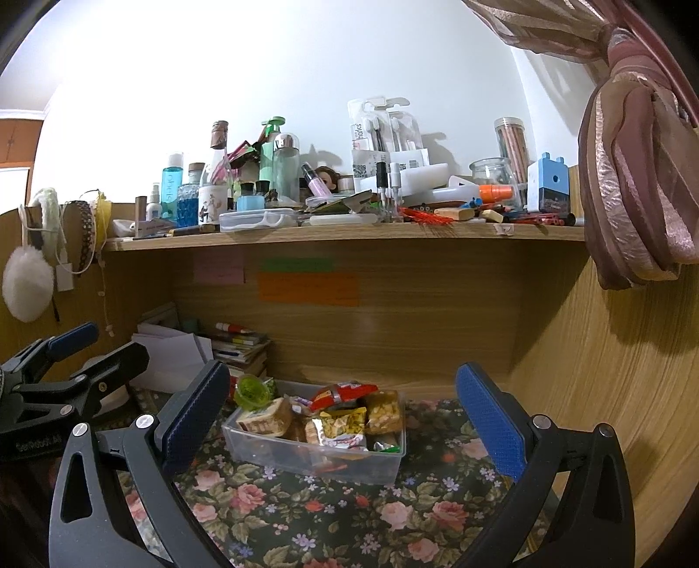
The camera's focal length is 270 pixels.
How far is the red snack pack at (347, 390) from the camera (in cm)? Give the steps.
True size: about 8.2 cm
Endpoints: (311, 402), (369, 384)
Apparent size = sqrt((369 - 311)^2 + (402 - 384)^2) = 61 px
Depth = focal length * true size / apparent size = 270 * 8.2 / 61 = 36.3 cm
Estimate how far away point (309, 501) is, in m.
0.271
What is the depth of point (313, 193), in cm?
38.4
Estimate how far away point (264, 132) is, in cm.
41.0
